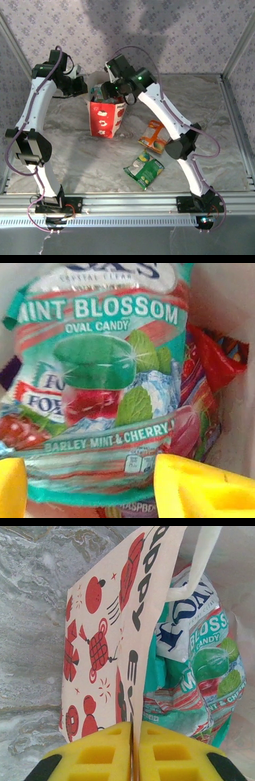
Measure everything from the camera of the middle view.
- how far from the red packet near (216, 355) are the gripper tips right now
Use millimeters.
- 152 millimetres
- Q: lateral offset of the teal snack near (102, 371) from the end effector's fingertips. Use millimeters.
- 7 millimetres to the right
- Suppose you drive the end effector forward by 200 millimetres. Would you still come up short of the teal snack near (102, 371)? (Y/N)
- N
